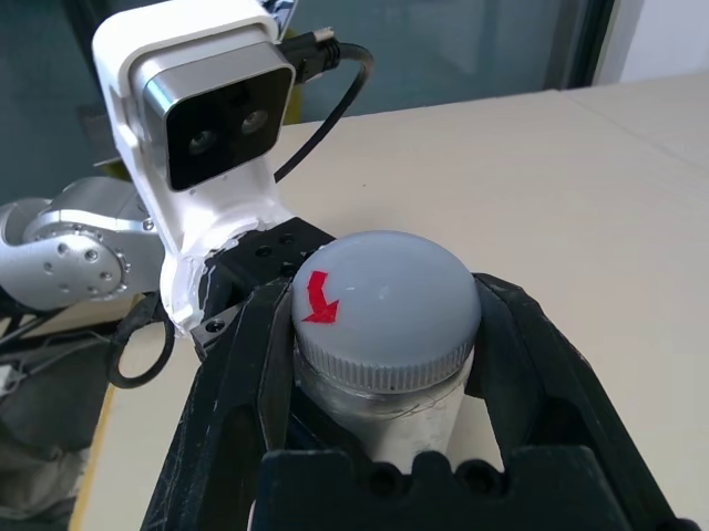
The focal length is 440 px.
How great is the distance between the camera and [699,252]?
1.213 ft

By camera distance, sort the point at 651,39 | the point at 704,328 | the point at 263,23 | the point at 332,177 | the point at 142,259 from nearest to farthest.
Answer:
the point at 263,23 → the point at 142,259 → the point at 704,328 → the point at 332,177 → the point at 651,39

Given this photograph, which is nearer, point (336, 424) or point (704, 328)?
point (336, 424)

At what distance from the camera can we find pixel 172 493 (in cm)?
6.6

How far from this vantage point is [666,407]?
256 mm

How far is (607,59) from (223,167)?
167.2 centimetres

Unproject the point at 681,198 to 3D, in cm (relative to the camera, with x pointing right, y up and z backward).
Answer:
(34.3, 6.9, -44.1)

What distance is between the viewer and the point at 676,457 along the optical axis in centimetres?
23.2

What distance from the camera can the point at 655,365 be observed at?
28.0 centimetres

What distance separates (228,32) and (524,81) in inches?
66.14

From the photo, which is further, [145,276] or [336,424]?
[145,276]

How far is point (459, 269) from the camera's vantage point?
124 millimetres

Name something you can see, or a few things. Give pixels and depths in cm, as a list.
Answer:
- cap [382, 304]: 11.5 cm

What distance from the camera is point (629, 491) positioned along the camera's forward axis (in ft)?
0.212

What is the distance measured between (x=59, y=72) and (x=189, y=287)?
137.4cm

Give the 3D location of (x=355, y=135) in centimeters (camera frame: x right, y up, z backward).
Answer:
(1.0, 19.2, -64.1)

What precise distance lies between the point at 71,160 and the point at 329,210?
1.218 m

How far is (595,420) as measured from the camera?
7.7cm
